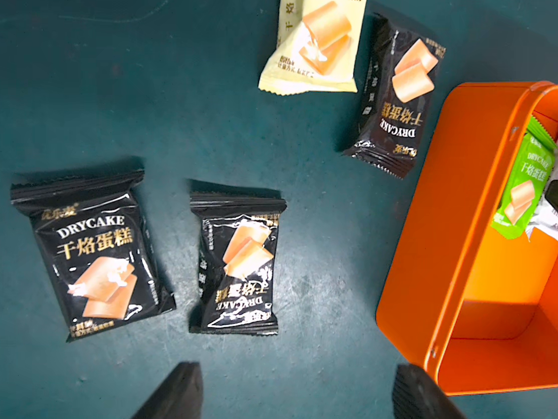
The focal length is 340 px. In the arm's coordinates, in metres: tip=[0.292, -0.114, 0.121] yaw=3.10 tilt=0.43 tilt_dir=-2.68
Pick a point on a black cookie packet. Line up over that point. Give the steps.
Black cookie packet: pixel (239, 219)
Going straight down, the gripper lands at: (235, 250)
Gap right in the image ≈ 0.003 m
Gap up in the image ≈ 0.016 m
Image right, in the arm's axes = (cos(yaw), sin(yaw)) = (cos(3.10), sin(3.10)) = (-0.999, 0.042)
Image up, in the arm's axes = (-sin(yaw), cos(yaw)) = (-0.042, -0.999)
Move = gap right × image right + gap up × image up = 0.003 × (-0.999, 0.042) + 0.016 × (-0.042, -0.999) = (-0.004, -0.016) m
Target = tip + move = (0.292, -0.114) + (-0.004, -0.016) = (0.288, -0.130) m
Length of the move = √((-0.004)² + (-0.016)²) = 0.016 m
Lined up already (within 0.02 m)? 0.016 < 0.02, so yes
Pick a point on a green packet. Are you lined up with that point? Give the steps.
Green packet: pixel (537, 149)
Going straight down, the gripper lands at: (235, 250)
Gap right in the image ≈ 0.222 m
Gap up in the image ≈ 0.039 m
Image right, in the arm's axes = (cos(yaw), sin(yaw)) = (cos(3.10), sin(3.10)) = (-0.999, 0.042)
Image up, in the arm's axes = (-sin(yaw), cos(yaw)) = (-0.042, -0.999)
Move = gap right × image right + gap up × image up = 0.222 × (-0.999, 0.042) + 0.039 × (-0.042, -0.999) = (-0.223, -0.030) m
Target = tip + move = (0.292, -0.114) + (-0.223, -0.030) = (0.069, -0.144) m
Length of the move = √((-0.223)² + (-0.030)²) = 0.225 m
Lined up (within 0.02 m)? 0.225 ≥ 0.02, so no
